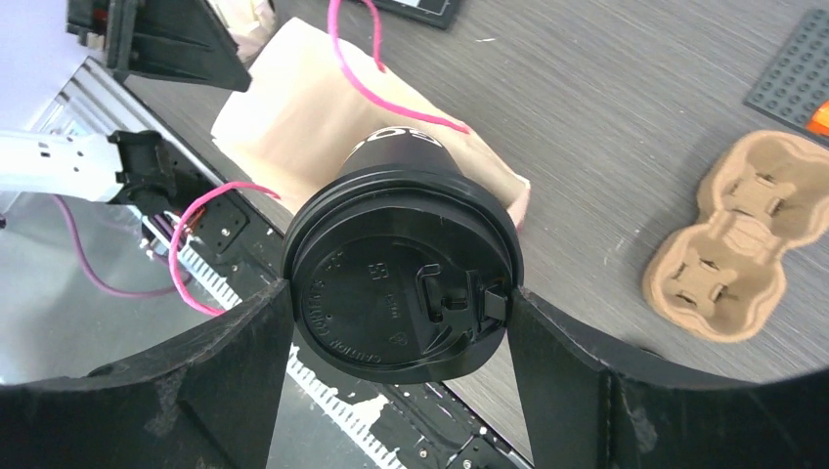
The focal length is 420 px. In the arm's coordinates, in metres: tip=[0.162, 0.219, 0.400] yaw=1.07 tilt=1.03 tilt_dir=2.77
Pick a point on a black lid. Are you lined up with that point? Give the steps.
Black lid: pixel (404, 266)
Going straight down, the gripper lands at: (400, 290)
Gap right in the picture ≈ 0.005 m
Gap up in the picture ≈ 0.008 m
Picture right, in the arm's axes = (cos(yaw), sin(yaw)) = (cos(1.07), sin(1.07)) = (0.480, 0.877)
Picture up, in the arm's axes = (-sin(yaw), cos(yaw)) = (-0.877, 0.480)
Move = gap right × picture right + gap up × picture up = 0.005 × (0.480, 0.877) + 0.008 × (-0.877, 0.480) = (-0.005, 0.008) m
Target = tip + move = (0.162, 0.219) + (-0.005, 0.008) = (0.157, 0.227) m
Distance to move = √((-0.005)² + 0.008²) = 0.009 m
Lined up (within 0.02 m)? 0.009 < 0.02, so yes
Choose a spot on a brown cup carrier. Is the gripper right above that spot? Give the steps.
Brown cup carrier: pixel (715, 277)
Going straight down, the gripper lands at: (400, 290)
Gap right in the picture ≈ 0.265 m
Gap up in the picture ≈ 0.021 m
Picture right, in the arm's axes = (cos(yaw), sin(yaw)) = (cos(1.07), sin(1.07)) = (0.480, 0.877)
Picture up, in the arm's axes = (-sin(yaw), cos(yaw)) = (-0.877, 0.480)
Move = gap right × picture right + gap up × picture up = 0.265 × (0.480, 0.877) + 0.021 × (-0.877, 0.480) = (0.109, 0.242) m
Target = tip + move = (0.162, 0.219) + (0.109, 0.242) = (0.271, 0.461) m
Distance to move = √(0.109² + 0.242²) = 0.265 m
Lined up (within 0.02 m)? 0.265 ≥ 0.02, so no
